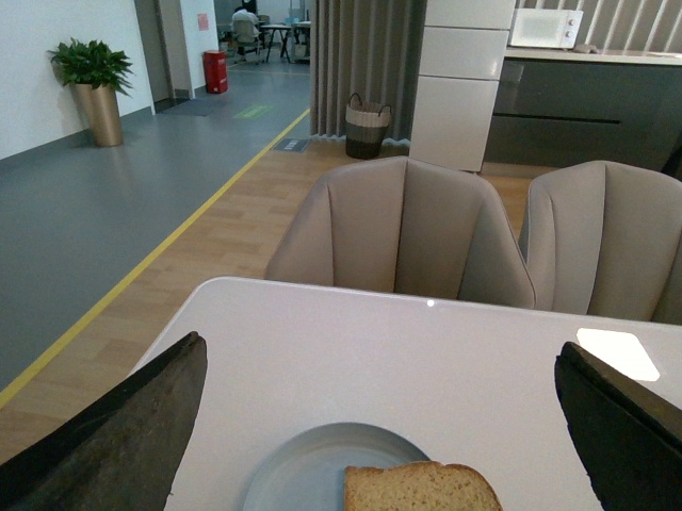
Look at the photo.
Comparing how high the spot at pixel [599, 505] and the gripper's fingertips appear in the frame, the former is lower.
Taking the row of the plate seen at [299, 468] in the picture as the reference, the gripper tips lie above it.
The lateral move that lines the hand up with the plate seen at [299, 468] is 5.1 cm to the left.
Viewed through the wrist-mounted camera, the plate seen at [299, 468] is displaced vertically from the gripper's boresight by 33.8 cm down.
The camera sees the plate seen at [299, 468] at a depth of 44.1 cm.
